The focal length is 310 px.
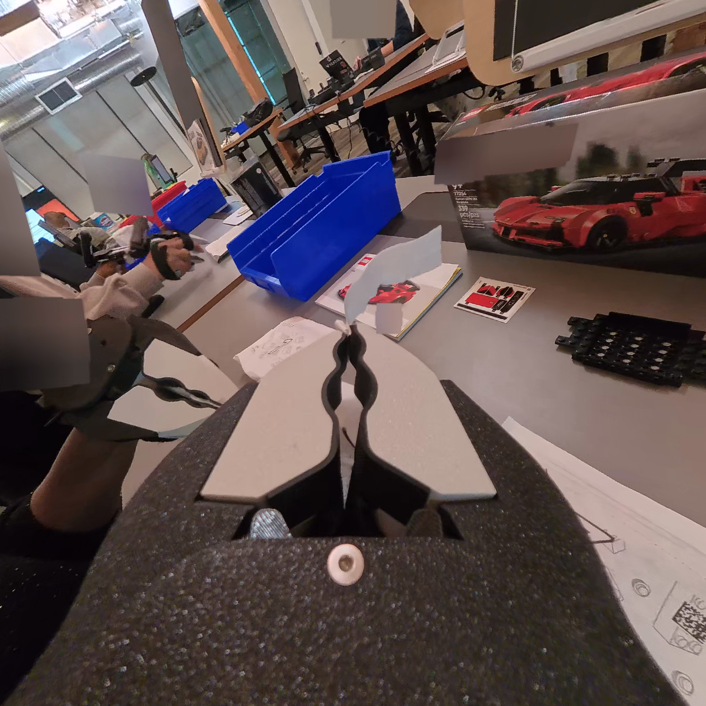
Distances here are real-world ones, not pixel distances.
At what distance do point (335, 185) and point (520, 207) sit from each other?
47.5 centimetres

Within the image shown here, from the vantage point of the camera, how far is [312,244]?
1.595 ft

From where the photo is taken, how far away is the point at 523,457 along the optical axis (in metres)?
0.07

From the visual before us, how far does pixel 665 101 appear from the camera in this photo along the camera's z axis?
0.630 ft

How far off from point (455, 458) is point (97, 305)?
0.94 m

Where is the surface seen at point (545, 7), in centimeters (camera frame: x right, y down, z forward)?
(17.4, -31.4, 28.0)

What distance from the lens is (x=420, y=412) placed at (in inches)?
3.28

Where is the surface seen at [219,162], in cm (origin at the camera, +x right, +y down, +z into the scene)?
(-42.1, -59.7, 95.7)

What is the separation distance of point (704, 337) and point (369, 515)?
0.28 m

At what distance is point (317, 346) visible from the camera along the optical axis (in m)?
0.11

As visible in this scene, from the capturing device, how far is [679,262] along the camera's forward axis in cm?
25.3

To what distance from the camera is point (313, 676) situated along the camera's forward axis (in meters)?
0.04

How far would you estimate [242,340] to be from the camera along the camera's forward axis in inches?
21.01

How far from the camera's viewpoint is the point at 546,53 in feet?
0.94

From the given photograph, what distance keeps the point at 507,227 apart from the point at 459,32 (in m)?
1.81

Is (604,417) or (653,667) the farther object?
(604,417)

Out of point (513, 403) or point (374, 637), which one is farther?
point (513, 403)

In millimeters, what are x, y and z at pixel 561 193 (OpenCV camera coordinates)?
(185, -143, 274)

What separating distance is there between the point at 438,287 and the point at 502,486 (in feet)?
1.14

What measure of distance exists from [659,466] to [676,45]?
8.738 ft

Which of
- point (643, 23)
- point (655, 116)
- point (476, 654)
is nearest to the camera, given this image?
point (476, 654)

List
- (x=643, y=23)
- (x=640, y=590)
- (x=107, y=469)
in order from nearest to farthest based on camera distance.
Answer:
(x=640, y=590)
(x=643, y=23)
(x=107, y=469)

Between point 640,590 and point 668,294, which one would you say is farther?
point 668,294
